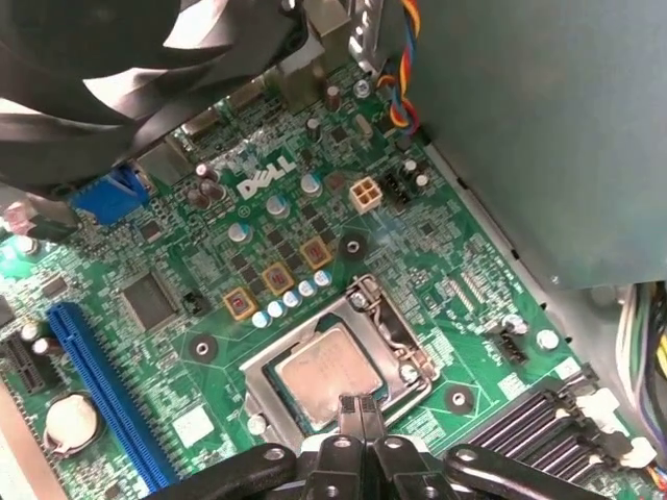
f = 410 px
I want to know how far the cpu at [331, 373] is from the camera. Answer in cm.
16.2 cm.

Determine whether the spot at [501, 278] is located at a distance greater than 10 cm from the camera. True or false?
True.

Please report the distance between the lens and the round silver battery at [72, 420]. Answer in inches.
6.3 in.

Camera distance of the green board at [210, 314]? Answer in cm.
17.1 cm.

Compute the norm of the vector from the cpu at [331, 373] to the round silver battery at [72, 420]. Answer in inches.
4.1 in.

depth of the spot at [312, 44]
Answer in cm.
15.2 cm.

